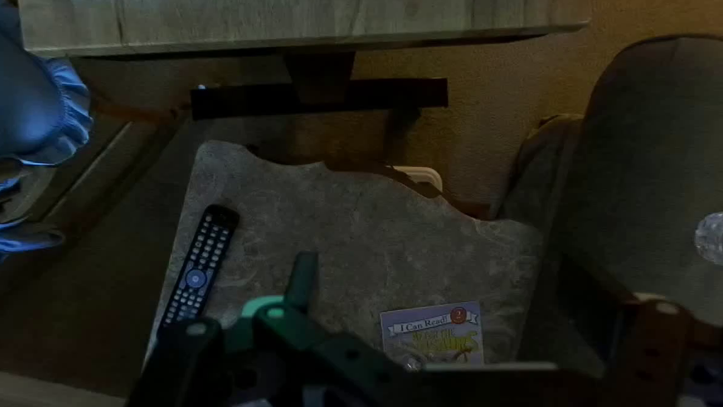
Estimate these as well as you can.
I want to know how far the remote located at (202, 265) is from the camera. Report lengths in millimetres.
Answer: 630 millimetres.
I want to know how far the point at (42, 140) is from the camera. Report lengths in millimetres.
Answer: 729 millimetres.
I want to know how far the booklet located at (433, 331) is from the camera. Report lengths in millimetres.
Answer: 675 millimetres.
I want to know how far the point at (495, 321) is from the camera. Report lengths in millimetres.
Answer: 685 millimetres.
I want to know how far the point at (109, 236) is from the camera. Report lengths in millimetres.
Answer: 1237 millimetres.
